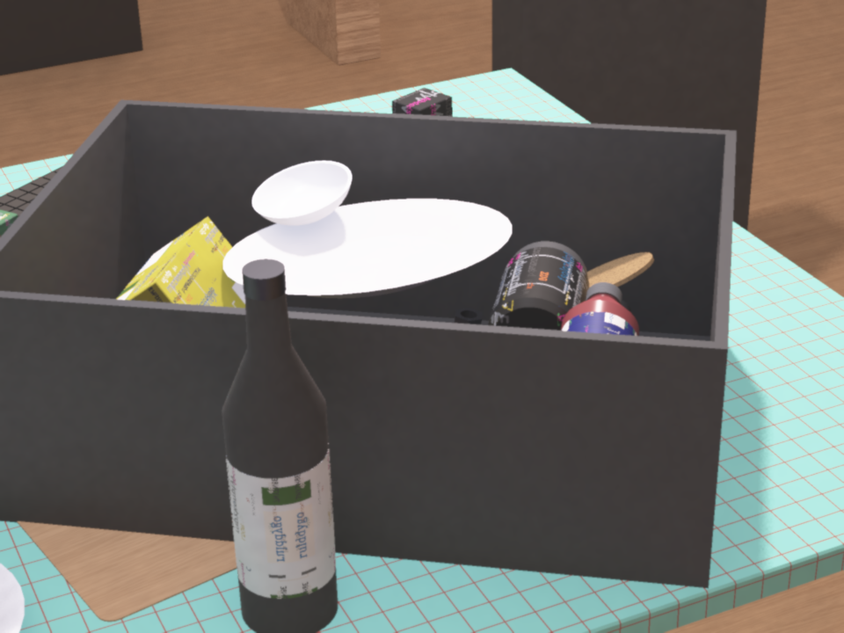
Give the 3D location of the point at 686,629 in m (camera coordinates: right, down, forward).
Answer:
(0.415, 0.491, 2.603)

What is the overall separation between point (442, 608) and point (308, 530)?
0.14 metres

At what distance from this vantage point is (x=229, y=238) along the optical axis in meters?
1.69

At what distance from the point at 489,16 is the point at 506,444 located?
3946 mm

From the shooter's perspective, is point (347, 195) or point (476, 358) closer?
point (476, 358)

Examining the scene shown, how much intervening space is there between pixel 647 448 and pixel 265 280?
1.071ft

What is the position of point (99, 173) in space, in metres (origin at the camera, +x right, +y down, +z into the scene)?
(-0.305, -0.135, 1.570)

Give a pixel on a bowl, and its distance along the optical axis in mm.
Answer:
[302,192], 1576 mm

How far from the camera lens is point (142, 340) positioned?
1.29 m

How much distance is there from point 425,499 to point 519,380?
14.0 centimetres

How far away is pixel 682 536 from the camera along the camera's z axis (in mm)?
1289

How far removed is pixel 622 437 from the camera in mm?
1253

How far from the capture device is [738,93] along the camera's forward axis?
3.06m

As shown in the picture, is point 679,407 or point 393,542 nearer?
point 679,407

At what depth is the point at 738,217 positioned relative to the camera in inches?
125.90

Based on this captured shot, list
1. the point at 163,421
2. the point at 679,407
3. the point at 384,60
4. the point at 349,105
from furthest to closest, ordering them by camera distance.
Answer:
1. the point at 384,60
2. the point at 349,105
3. the point at 163,421
4. the point at 679,407

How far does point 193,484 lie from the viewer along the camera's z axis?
1.35m

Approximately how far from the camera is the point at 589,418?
1.25m
